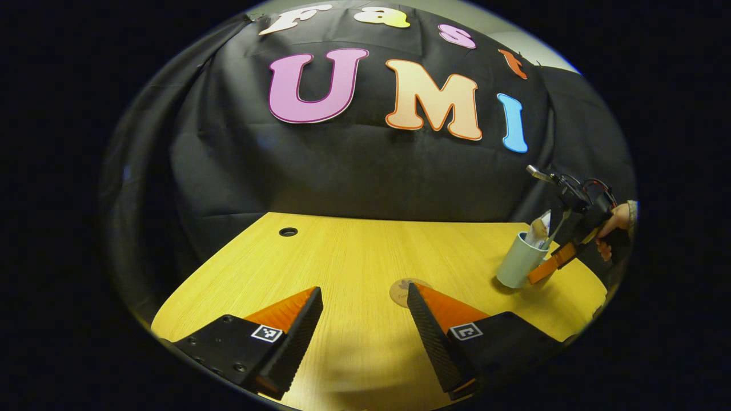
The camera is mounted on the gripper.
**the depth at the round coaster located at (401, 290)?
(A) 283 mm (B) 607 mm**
A

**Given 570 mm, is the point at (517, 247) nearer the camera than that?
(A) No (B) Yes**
B

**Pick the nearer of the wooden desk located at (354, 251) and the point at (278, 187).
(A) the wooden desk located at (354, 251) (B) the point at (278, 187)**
A

